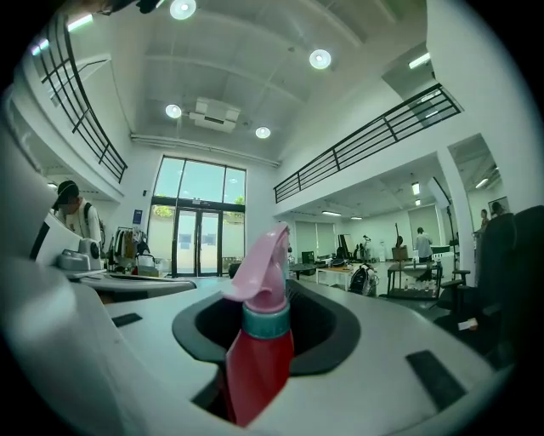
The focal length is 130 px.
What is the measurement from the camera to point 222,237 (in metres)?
4.355

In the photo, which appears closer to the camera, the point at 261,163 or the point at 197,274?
the point at 197,274

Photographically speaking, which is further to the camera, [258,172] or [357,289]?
[258,172]

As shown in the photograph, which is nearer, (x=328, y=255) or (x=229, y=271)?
(x=229, y=271)

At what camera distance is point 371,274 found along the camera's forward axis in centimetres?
207.0

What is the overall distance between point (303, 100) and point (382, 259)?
7.146m

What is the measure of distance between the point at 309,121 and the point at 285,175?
2.137 metres

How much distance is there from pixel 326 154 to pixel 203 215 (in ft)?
14.398

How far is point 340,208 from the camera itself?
4.627 m

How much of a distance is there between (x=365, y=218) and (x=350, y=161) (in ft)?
13.434

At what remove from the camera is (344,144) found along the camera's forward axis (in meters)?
2.707

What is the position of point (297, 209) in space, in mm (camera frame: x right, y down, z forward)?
(948, -253, 4533)

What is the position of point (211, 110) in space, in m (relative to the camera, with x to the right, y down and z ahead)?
(-1.780, -3.158, 2.958)

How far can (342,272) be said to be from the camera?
262.4cm

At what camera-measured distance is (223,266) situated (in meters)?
4.203

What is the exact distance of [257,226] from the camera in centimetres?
475.4

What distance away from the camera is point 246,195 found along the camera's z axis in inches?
187.81

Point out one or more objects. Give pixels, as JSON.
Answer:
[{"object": "spray bottle", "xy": [257, 362]}]
